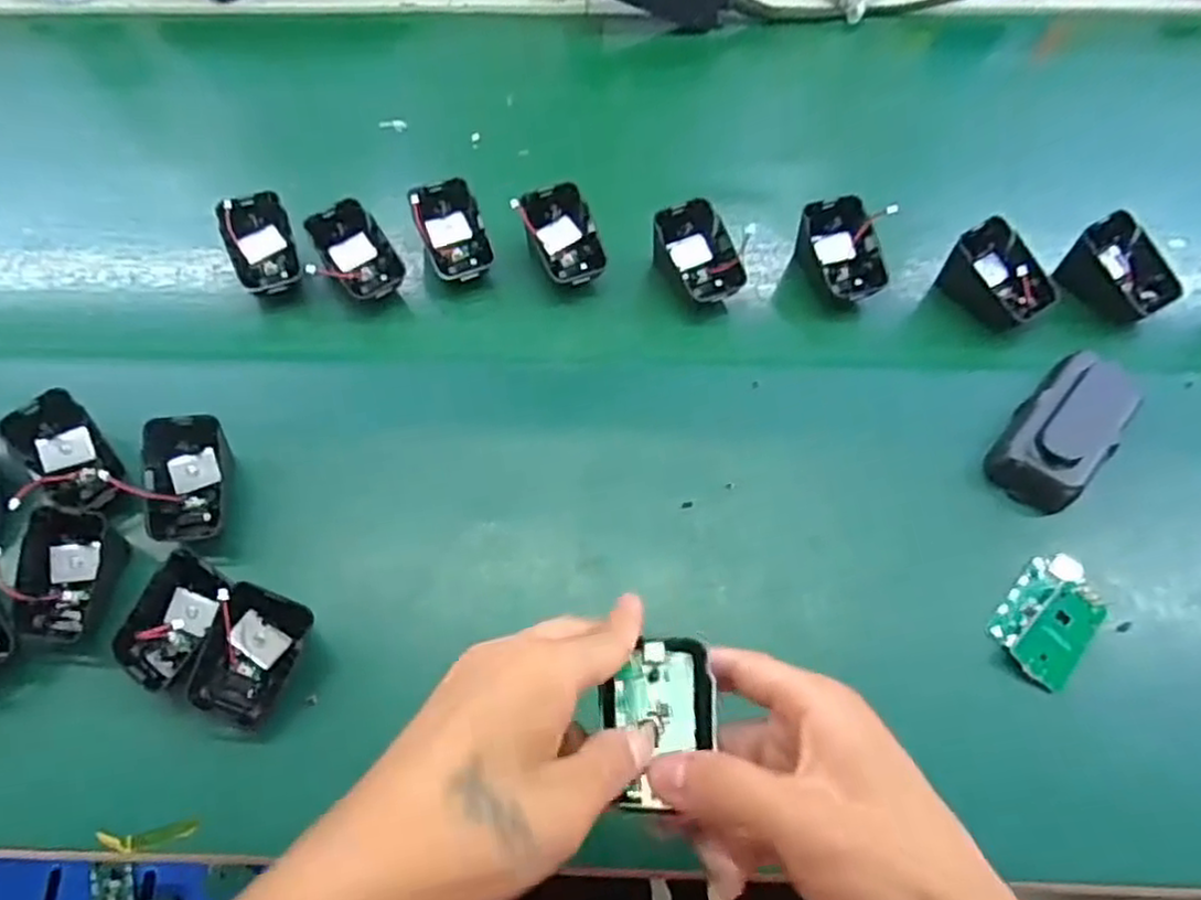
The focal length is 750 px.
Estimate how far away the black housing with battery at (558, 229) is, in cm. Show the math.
Edge pixels: (542, 189), (586, 285)
Physical size ≈ 7.2 cm
Size in the image = √((586 - 542)² + (285 - 189)²) = 106 px
Distance = focal length · physical size / size in the image = 750 · 7.2 / 106 = 50.9 cm
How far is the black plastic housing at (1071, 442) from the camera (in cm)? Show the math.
Edge pixels: (1118, 365), (1012, 499)
Physical size ≈ 9.9 cm
Size in the image = √((1118 - 1012)² + (499 - 365)²) = 171 px
Distance = focal length · physical size / size in the image = 750 · 9.9 / 171 = 43.4 cm
